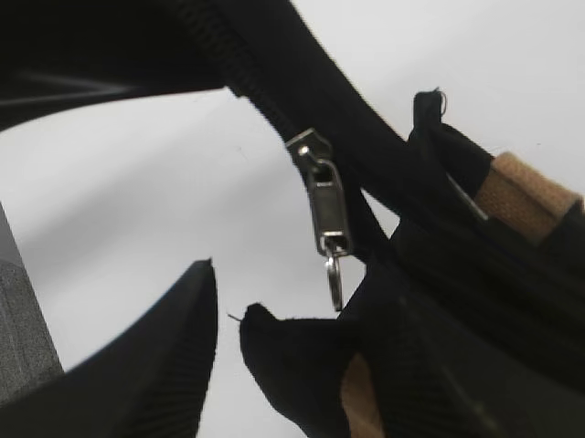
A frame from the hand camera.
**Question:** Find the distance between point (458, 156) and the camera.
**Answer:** Around 5.8 inches

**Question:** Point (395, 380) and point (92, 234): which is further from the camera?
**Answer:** Point (92, 234)

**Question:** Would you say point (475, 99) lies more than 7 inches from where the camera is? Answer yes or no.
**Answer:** Yes

